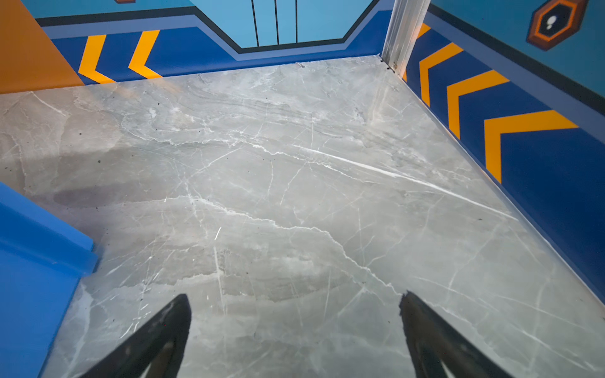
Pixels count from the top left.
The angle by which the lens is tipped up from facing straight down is 36°.
